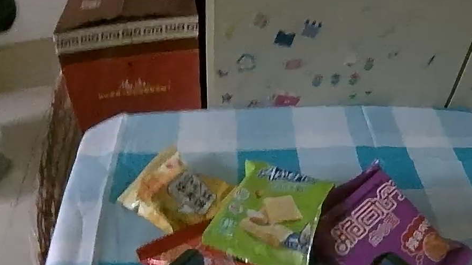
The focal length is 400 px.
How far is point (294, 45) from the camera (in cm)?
34.6
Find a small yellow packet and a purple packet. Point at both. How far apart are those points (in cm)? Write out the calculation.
Small yellow packet: pixel (169, 195), depth ~ 29.0 cm
Purple packet: pixel (367, 221), depth ~ 27.4 cm
Gap across the image ~ 14.7 cm
Depth gap = 29.0 - 27.4 = 1.6 cm
Total distance = sqrt(gap across the image**2 + depth gap**2) = sqrt(14.7**2 + 1.6**2) = 14.8 cm
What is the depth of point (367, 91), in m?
0.401
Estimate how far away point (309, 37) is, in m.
0.343
